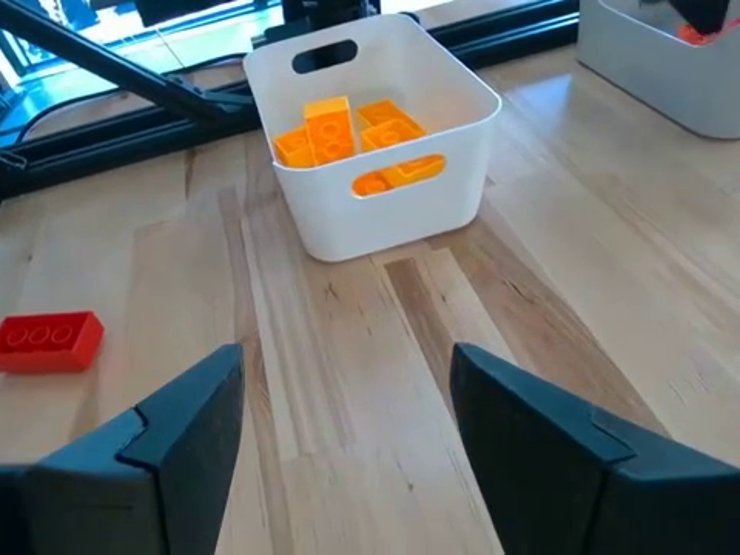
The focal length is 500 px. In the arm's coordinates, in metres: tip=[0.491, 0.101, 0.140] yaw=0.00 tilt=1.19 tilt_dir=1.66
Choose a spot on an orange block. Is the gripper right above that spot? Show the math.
Orange block: at (324, 113)
Where the gripper would land: below the picture
Gap right in the picture ≈ -0.012 m
Gap up in the picture ≈ 0.265 m
Picture right, in the arm's axes = (cos(yaw), sin(yaw)) = (cos(0.00), sin(0.00)) = (1.000, 0.000)
Picture up, in the arm's axes = (-sin(yaw), cos(yaw)) = (0.000, 1.000)
Move = gap right × picture right + gap up × picture up = -0.012 × (1.000, 0.000) + 0.265 × (0.000, 1.000) = (-0.012, 0.265) m
New position = tip + move = (0.491, 0.101) + (-0.012, 0.265) = (0.479, 0.366) m
Distance to move = √((-0.012)² + 0.265²) = 0.265 m
Lined up (within 0.02 m)? 0.265 ≥ 0.02, so no
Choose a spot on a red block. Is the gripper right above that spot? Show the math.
Red block: at (43, 344)
Where the gripper would land: below the picture
Gap right in the picture ≈ -0.201 m
Gap up in the picture ≈ 0.130 m
Picture right, in the arm's axes = (cos(yaw), sin(yaw)) = (cos(0.00), sin(0.00)) = (1.000, 0.000)
Picture up, in the arm's axes = (-sin(yaw), cos(yaw)) = (0.000, 1.000)
Move = gap right × picture right + gap up × picture up = -0.201 × (1.000, 0.000) + 0.130 × (0.000, 1.000) = (-0.201, 0.130) m
New position = tip + move = (0.491, 0.101) + (-0.201, 0.130) = (0.290, 0.231) m
Distance to move = √((-0.201)² + 0.130²) = 0.239 m
Lined up (within 0.02 m)? 0.239 ≥ 0.02, so no
